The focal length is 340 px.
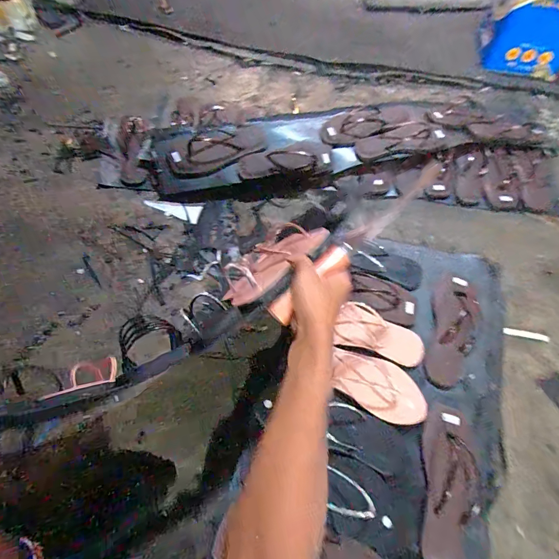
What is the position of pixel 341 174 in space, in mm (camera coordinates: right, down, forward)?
(154, -261, 830)

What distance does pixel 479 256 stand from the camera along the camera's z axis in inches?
30.19

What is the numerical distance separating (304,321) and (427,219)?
0.552m

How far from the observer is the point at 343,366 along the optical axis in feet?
2.051

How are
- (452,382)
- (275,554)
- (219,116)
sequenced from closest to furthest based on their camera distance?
(275,554) < (452,382) < (219,116)

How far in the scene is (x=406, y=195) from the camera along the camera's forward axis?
82.4cm

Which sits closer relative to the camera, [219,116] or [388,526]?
[388,526]

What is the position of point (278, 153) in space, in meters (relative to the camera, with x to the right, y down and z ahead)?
(-0.002, -0.309, 0.820)

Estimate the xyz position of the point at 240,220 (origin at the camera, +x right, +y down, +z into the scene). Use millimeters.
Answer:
(-93, -144, 816)

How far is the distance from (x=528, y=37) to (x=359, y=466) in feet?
4.164

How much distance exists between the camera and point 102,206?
32.52 inches

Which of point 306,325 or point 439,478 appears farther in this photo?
point 439,478

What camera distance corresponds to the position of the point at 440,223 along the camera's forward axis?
0.803 metres

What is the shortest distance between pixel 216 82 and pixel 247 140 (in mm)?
350

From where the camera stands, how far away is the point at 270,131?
82.3cm

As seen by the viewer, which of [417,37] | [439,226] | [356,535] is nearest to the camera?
[356,535]

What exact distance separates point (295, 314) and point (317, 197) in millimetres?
494

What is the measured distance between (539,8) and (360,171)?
0.747m

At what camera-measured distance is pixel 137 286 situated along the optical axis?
718 mm

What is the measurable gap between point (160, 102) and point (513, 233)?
947mm

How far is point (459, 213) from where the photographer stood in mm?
814

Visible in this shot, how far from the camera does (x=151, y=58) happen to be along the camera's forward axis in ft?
2.948

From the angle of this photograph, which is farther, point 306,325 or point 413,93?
point 413,93
